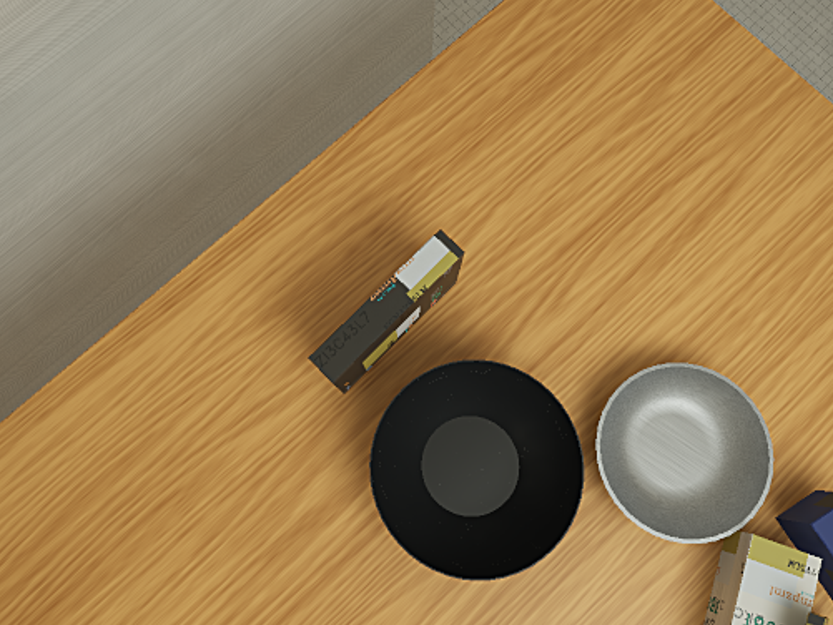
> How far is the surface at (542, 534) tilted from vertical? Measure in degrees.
29 degrees.
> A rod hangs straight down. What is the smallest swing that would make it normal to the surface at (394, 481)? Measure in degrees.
52 degrees.
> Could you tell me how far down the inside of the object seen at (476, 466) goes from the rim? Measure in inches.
2.1 inches.
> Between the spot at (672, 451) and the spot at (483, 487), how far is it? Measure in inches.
6.0 inches.
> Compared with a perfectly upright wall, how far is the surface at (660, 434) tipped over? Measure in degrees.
90 degrees.
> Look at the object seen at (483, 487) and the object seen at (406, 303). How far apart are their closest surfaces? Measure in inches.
1.3 inches.
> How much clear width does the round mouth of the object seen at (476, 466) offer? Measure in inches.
5.8 inches.
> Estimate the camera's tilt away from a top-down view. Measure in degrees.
11 degrees.
